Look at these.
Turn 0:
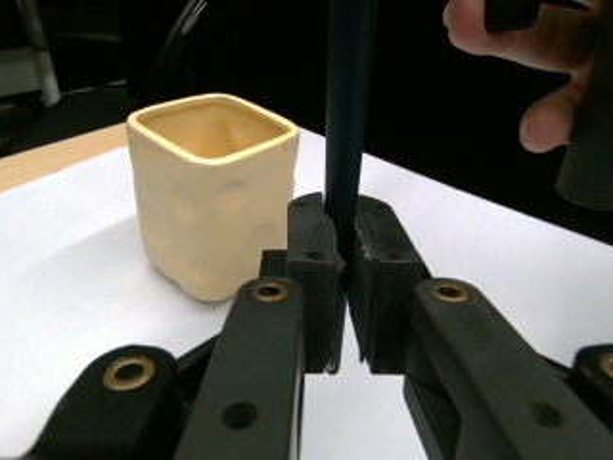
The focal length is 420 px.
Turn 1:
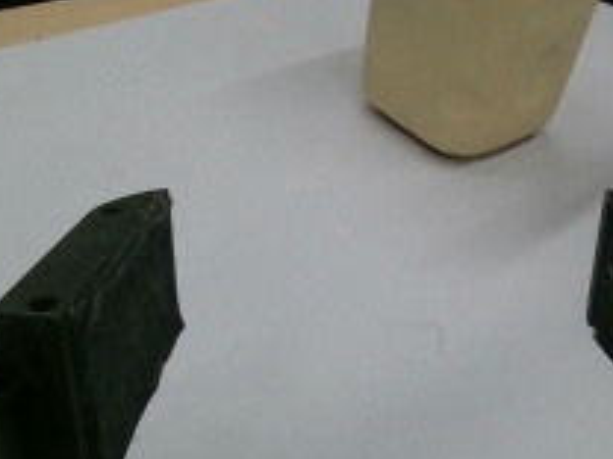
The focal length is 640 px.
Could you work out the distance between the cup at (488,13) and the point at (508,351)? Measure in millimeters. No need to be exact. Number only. 134
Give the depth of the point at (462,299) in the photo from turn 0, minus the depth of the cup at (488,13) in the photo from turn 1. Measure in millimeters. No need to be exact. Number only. -179
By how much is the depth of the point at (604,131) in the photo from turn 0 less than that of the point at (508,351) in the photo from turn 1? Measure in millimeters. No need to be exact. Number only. 58
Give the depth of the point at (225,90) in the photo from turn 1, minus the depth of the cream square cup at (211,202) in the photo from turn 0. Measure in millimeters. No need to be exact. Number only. 121
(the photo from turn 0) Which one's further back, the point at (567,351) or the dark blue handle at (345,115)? point at (567,351)
